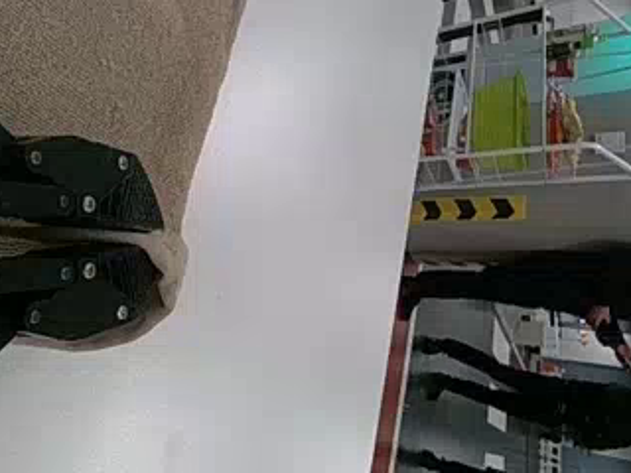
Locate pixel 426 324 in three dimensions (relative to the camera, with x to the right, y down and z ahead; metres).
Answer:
(0.890, 0.703, 3.449)

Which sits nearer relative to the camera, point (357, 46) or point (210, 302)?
point (210, 302)

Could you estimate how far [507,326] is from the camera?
7.075 m

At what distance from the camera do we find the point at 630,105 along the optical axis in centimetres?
219.4

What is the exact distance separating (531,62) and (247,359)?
2.283 metres

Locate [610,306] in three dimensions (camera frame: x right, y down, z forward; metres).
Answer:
(1.554, 0.369, 2.270)

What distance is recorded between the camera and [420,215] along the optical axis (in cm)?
253.6

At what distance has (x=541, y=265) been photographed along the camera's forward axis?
2.486m

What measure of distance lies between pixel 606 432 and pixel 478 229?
5.397ft

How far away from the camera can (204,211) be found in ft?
0.918

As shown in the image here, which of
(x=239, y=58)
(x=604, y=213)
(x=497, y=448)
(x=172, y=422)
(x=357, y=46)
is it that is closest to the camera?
(x=172, y=422)

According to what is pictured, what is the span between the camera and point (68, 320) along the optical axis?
145 millimetres

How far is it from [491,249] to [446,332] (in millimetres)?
1458

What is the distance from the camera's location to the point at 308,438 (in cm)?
38.7

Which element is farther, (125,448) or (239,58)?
(239,58)

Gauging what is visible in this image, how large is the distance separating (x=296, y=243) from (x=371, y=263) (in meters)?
0.158

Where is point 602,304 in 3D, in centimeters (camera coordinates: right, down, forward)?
(151.8, 36.0, 227.8)

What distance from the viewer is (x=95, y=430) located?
0.215 meters

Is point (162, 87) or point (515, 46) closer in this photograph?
point (162, 87)

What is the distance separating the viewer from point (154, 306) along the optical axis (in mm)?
209

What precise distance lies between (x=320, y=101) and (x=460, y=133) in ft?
6.841

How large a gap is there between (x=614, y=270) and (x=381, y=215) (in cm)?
229.0

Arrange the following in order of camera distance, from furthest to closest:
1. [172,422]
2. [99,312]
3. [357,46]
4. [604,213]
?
1. [604,213]
2. [357,46]
3. [172,422]
4. [99,312]
